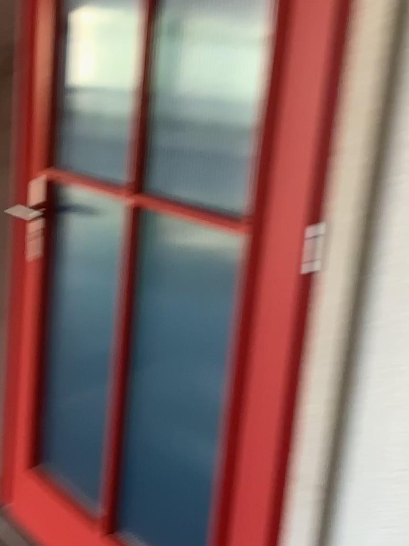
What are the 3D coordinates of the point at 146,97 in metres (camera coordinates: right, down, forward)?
(-0.13, -0.40, 1.70)

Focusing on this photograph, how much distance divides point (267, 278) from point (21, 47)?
106cm

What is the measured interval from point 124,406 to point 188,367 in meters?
0.27

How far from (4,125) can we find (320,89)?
3.55ft

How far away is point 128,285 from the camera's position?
1819 millimetres

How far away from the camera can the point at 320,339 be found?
1.29 metres

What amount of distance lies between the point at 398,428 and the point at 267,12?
79cm

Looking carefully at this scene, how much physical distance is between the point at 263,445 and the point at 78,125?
1.16 metres

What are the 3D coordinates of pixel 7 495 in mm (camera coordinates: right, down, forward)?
(-621, 701, 2393)

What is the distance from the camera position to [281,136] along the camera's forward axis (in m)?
1.43

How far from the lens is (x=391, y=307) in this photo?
1.24 meters

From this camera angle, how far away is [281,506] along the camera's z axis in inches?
61.4

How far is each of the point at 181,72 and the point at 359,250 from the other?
2.22 feet

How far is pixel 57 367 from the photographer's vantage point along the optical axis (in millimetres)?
2430

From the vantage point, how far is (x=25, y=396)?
7.33 feet

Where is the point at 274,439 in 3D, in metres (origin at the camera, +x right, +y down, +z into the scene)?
(0.14, 0.33, 1.54)

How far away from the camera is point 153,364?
6.04ft

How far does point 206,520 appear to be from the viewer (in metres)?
1.72
